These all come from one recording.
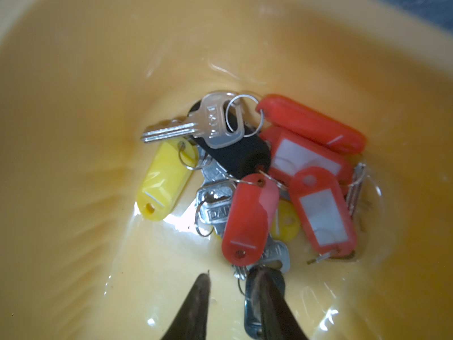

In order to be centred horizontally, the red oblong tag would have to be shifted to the left.
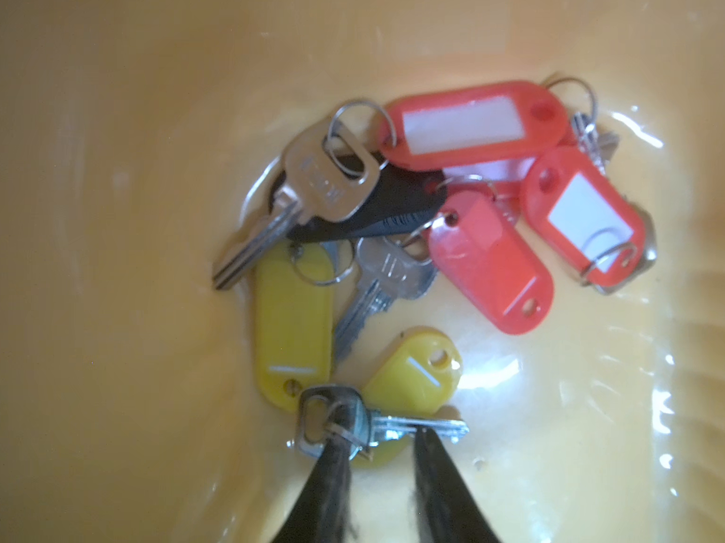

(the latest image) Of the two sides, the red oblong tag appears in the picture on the right.
